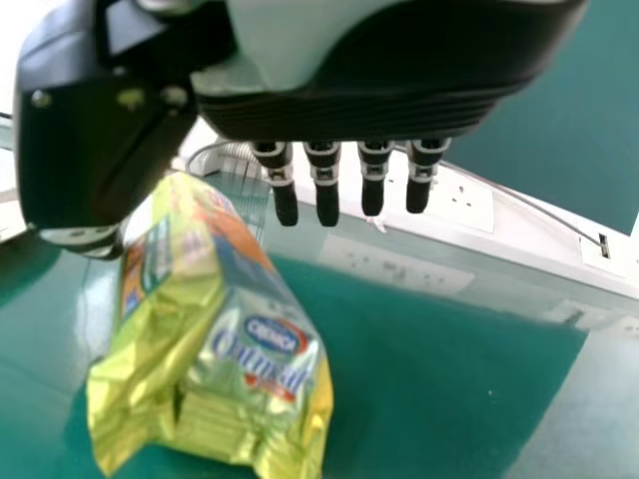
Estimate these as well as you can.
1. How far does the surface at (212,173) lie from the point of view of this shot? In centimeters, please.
roughly 49.1 cm
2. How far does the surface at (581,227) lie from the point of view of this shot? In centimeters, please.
roughly 57.5 cm
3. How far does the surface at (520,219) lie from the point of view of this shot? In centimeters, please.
roughly 54.6 cm
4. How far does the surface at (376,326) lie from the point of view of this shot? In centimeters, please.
roughly 19.6 cm
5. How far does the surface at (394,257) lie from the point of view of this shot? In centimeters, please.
roughly 34.0 cm
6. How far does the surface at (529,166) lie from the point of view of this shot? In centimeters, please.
roughly 57.1 cm
